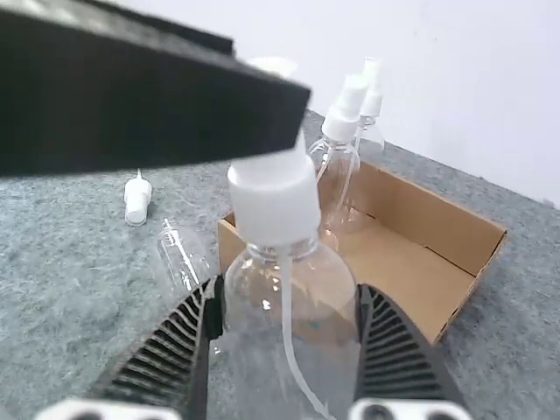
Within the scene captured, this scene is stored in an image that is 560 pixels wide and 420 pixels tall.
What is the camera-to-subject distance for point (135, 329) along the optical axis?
0.854 feet

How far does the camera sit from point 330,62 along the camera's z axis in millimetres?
501

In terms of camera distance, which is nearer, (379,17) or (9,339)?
(9,339)

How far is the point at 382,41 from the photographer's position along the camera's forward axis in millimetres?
450

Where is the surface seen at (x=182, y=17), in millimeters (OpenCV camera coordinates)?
(-165, -299, 614)

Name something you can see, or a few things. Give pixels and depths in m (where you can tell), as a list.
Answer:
- box floor (393,262): 0.332 m
- clear bottle (289,297)
- topped bottle (337,149): 0.272 m

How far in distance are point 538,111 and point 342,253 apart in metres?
0.25

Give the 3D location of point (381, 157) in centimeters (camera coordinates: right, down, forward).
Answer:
(11.1, -6.3, 47.0)

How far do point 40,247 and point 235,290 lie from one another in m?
0.26

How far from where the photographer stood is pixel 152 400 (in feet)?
0.27

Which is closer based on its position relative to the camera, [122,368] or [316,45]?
[122,368]

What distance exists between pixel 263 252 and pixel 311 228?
15mm

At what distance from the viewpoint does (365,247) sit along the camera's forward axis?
0.34m

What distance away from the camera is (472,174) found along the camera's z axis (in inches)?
18.05

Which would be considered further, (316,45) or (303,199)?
(316,45)

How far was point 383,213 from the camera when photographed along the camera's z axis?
36.2 cm

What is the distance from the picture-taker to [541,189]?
42.2cm

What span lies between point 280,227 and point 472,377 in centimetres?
22.2
